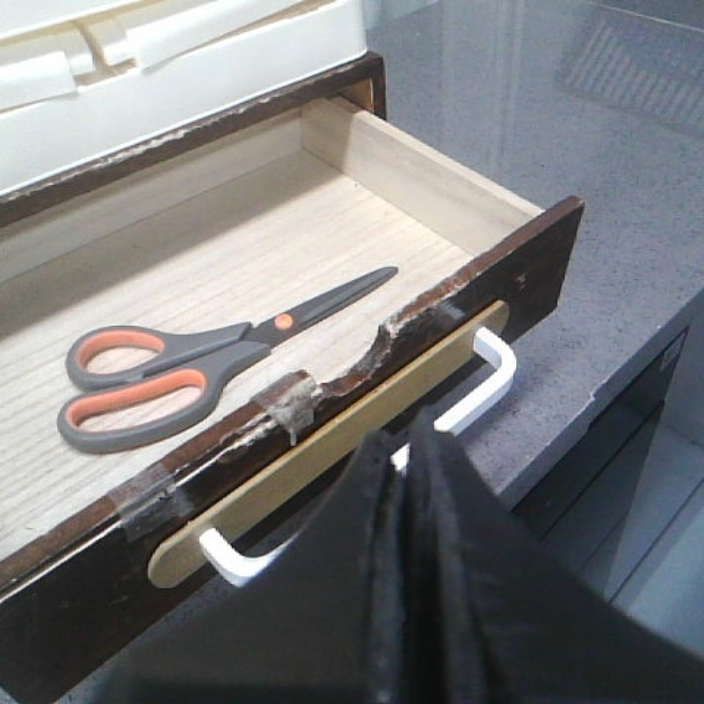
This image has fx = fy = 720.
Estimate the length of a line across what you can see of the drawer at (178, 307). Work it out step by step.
Actual span ≈ 18.8 cm
Opposite edges: (72, 171), (314, 481)
Span in the image = √((314 - 72)² + (481 - 171)²) = 393 px
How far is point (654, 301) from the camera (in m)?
0.58
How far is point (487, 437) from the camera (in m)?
0.48
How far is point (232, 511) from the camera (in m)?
0.28
